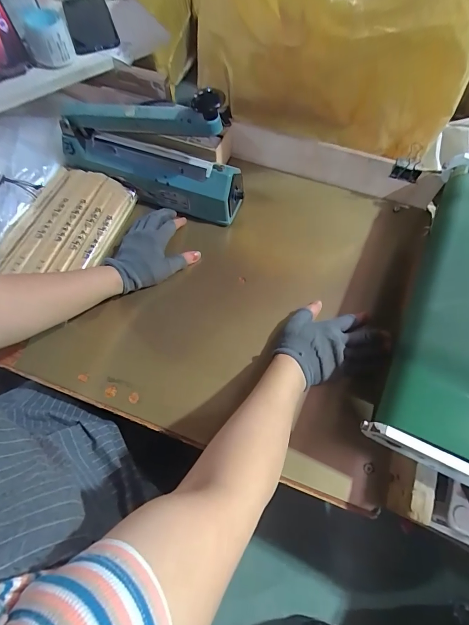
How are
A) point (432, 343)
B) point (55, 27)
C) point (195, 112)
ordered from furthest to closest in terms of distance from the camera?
point (55, 27), point (195, 112), point (432, 343)

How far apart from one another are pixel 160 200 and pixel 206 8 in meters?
0.289

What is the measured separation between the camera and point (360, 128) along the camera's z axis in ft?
1.805

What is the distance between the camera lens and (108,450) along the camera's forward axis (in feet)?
1.409

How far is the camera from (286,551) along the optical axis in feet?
2.641

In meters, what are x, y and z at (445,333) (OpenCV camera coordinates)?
(0.239, 0.023, 0.375)

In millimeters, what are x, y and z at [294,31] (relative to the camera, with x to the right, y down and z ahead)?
(76, -361, 425)

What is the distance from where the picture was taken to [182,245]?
602mm

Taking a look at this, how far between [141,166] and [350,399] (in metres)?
0.477

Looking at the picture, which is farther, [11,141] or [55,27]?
[11,141]

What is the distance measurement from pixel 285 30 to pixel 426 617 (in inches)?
50.24

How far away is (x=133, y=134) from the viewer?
51.2 cm

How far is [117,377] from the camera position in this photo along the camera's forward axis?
1.543 ft

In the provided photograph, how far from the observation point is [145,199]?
57.8 cm

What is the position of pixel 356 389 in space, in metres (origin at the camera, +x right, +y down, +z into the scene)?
(0.170, 0.107, 0.459)

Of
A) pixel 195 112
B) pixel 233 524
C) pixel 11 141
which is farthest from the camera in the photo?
pixel 11 141

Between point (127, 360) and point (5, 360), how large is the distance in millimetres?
176

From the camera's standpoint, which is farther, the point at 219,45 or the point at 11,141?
the point at 11,141

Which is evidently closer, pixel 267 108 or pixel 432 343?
pixel 432 343

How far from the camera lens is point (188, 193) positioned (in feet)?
1.745

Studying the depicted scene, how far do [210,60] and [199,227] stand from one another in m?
0.274

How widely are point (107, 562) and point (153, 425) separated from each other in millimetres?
275

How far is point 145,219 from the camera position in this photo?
532 mm
